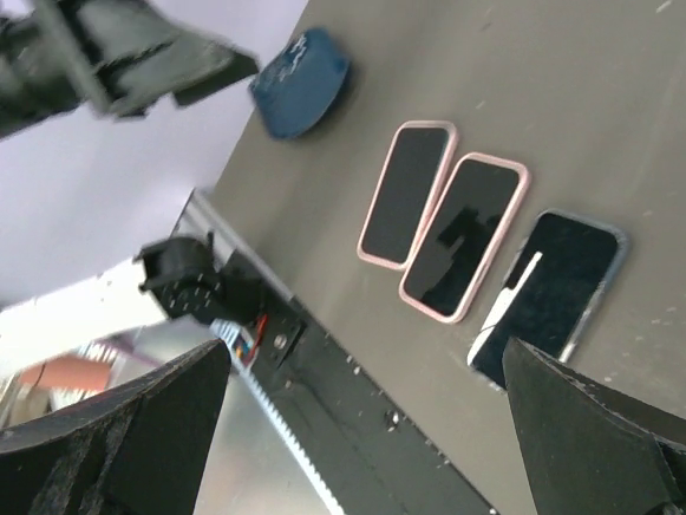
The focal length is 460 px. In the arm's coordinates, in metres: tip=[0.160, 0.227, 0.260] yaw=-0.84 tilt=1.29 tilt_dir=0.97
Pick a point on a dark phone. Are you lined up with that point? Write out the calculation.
Dark phone: pixel (568, 261)
Where the gripper would land if it went straight down: (587, 401)
Offset right in the picture ≈ 0.004 m
Offset up in the picture ≈ 0.105 m
Picture right, in the arm's axes = (cos(yaw), sin(yaw)) = (cos(-0.84), sin(-0.84)) = (0.667, -0.745)
Picture up, in the arm's axes = (-sin(yaw), cos(yaw)) = (0.745, 0.667)
Move = offset right × picture right + offset up × picture up = 0.004 × (0.667, -0.745) + 0.105 × (0.745, 0.667) = (0.081, 0.067) m
Target = tip + move = (0.160, 0.227) + (0.081, 0.067) = (0.241, 0.294) m
Length of the move = √(0.081² + 0.067²) = 0.105 m
Lined up (within 0.02 m)? 0.105 ≥ 0.02, so no
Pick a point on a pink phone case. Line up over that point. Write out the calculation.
Pink phone case: pixel (521, 190)
Where the gripper would land if it went straight down: (587, 401)
Offset right in the picture ≈ -0.026 m
Offset up in the picture ≈ 0.176 m
Picture right, in the arm's axes = (cos(yaw), sin(yaw)) = (cos(-0.84), sin(-0.84)) = (0.667, -0.745)
Picture up, in the arm's axes = (-sin(yaw), cos(yaw)) = (0.745, 0.667)
Move = offset right × picture right + offset up × picture up = -0.026 × (0.667, -0.745) + 0.176 × (0.745, 0.667) = (0.114, 0.137) m
Target = tip + move = (0.160, 0.227) + (0.114, 0.137) = (0.274, 0.364) m
Length of the move = √(0.114² + 0.137²) = 0.178 m
Lined up before moving (within 0.02 m)? 0.178 ≥ 0.02, so no
